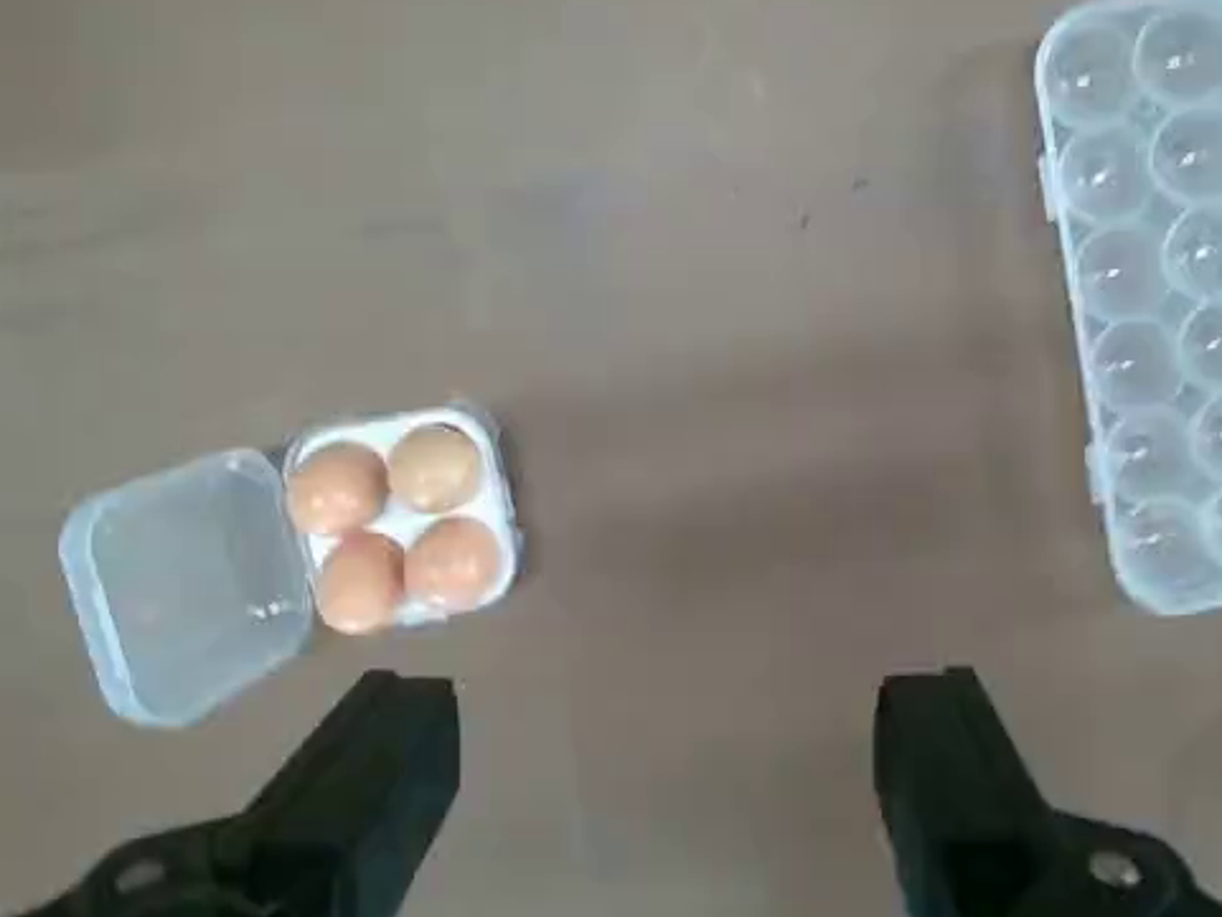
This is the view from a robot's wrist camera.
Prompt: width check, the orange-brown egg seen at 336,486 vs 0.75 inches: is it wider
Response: Yes.

